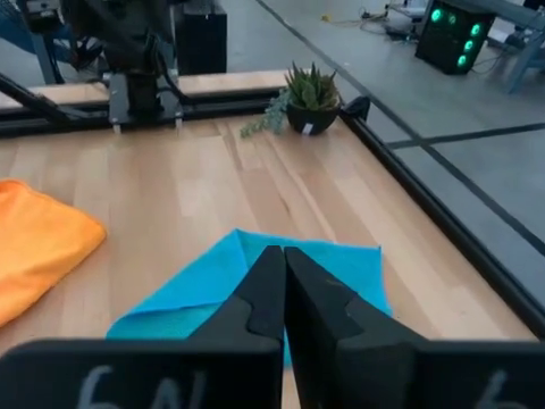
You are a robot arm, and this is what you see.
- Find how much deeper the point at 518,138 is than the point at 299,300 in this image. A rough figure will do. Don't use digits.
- two hundred forty-three centimetres
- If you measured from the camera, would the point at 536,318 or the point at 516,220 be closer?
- the point at 536,318
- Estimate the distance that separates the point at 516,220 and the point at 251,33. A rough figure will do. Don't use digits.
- two hundred ninety-two centimetres
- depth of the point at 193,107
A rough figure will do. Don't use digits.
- sixty-eight centimetres
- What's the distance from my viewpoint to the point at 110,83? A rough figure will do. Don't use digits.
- seventy centimetres
